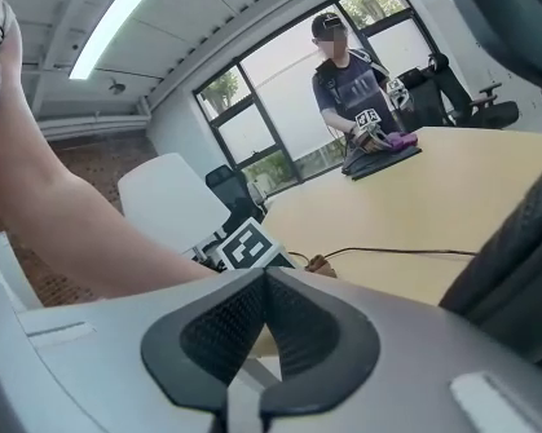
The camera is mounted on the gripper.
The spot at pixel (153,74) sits 83.2 in from the camera.
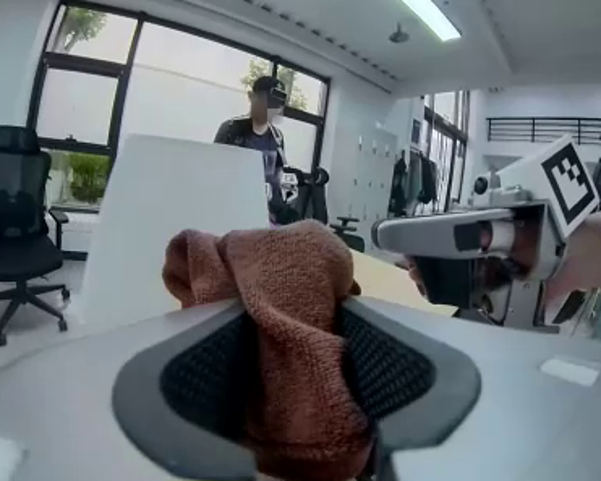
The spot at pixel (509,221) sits 6.3 in from the camera.
